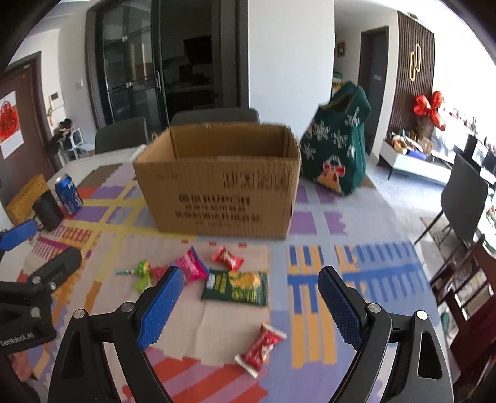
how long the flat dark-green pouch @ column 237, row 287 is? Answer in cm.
8.5

